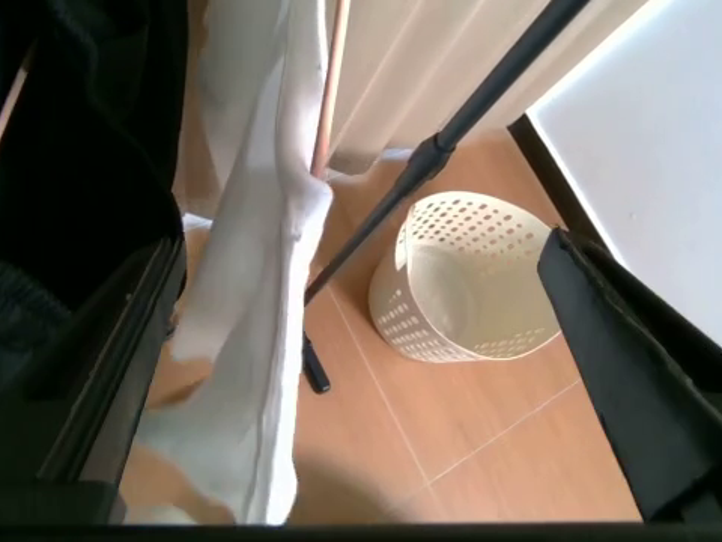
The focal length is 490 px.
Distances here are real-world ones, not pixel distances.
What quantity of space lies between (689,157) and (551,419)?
0.753 meters

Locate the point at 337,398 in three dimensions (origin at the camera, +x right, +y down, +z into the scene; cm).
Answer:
(-6.0, 31.6, 121.2)

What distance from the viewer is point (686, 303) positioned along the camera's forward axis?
137.2 centimetres

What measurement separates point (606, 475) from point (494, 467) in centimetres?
34.4

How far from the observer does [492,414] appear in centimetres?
133.2

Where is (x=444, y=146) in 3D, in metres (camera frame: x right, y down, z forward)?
(0.084, -0.127, 0.502)

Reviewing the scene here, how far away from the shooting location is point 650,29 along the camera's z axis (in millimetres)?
1186

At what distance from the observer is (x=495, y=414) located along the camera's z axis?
1.335 m

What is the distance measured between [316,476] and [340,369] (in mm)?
260

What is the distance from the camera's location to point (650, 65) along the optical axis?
47.96 inches

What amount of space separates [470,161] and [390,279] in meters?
0.640

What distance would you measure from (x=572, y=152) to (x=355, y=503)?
116.5cm

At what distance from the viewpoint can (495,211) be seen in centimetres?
117.7

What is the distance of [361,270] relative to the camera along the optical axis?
1.360 meters

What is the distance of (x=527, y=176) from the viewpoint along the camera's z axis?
1619 millimetres

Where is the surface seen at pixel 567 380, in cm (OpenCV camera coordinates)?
(59.1, 31.3, 144.0)

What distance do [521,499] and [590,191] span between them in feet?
2.941

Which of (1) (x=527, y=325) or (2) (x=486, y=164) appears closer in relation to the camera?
(1) (x=527, y=325)

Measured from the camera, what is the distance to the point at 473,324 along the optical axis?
1316 millimetres

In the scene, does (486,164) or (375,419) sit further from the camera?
(486,164)
